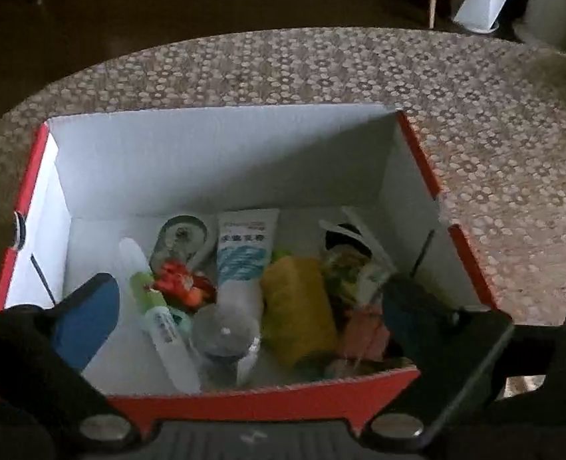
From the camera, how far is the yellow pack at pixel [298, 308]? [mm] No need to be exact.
Approximately 333 millimeters.
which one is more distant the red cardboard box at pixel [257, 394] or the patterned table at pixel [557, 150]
The patterned table.
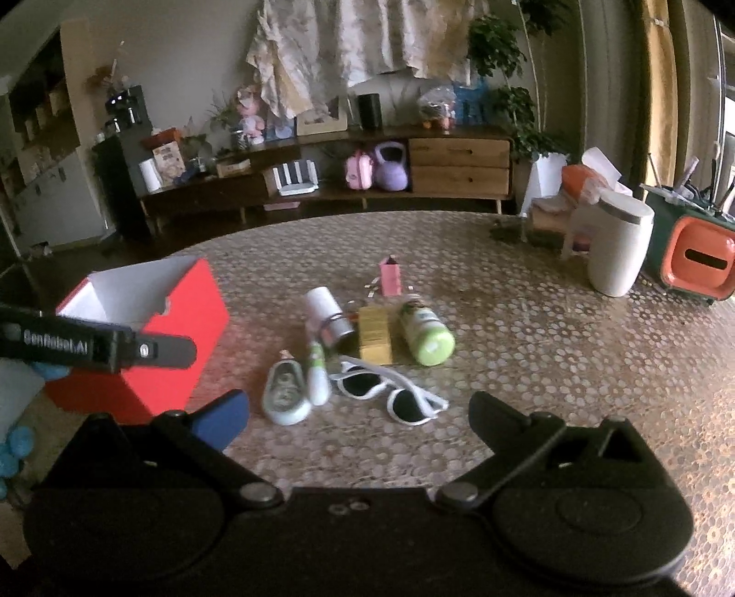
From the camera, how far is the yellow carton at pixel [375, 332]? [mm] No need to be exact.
Approximately 374 millimeters.
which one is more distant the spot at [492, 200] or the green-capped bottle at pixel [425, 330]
The spot at [492, 200].
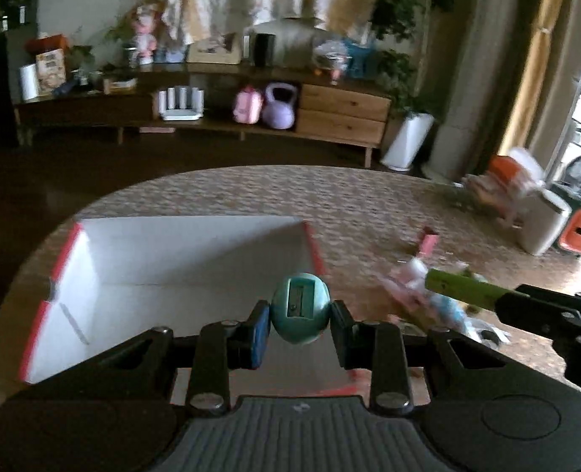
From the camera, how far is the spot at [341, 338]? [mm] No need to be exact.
Approximately 105 millimeters.
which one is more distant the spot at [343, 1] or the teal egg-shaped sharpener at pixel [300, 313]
The spot at [343, 1].
